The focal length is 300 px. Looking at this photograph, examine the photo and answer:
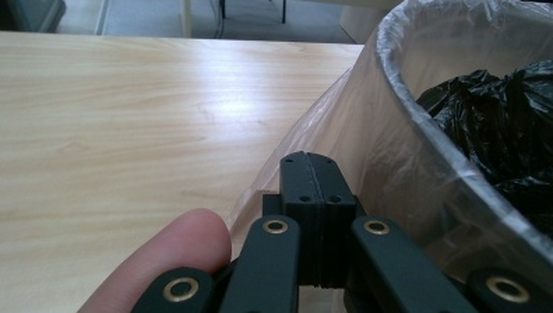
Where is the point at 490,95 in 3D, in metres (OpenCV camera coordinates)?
(0.105, -0.030, 0.147)

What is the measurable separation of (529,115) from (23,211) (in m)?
0.281

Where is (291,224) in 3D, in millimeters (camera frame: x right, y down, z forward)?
(3, 16, 71)

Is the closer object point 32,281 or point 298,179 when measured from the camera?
point 298,179

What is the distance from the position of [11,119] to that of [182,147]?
137 mm

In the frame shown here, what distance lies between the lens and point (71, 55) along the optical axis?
323 mm

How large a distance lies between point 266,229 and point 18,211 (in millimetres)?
205

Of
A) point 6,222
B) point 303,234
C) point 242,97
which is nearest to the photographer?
point 303,234

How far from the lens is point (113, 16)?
5.581 ft

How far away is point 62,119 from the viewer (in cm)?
25.6

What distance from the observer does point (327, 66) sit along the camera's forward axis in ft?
1.333

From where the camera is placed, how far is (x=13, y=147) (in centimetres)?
22.7

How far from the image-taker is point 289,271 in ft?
0.185

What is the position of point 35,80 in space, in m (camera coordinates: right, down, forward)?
(-0.225, -0.071, 0.285)

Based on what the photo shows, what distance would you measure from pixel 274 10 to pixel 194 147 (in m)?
2.200

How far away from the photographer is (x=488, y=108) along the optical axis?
0.478ft

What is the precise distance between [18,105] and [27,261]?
15.4 cm

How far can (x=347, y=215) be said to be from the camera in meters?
0.079

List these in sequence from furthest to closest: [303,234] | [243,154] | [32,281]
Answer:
[243,154] > [32,281] > [303,234]

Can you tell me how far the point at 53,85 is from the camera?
28.4cm

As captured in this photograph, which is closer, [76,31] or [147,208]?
[147,208]

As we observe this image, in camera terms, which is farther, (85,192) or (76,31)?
(76,31)

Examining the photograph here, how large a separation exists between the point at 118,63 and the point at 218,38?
154.1 centimetres
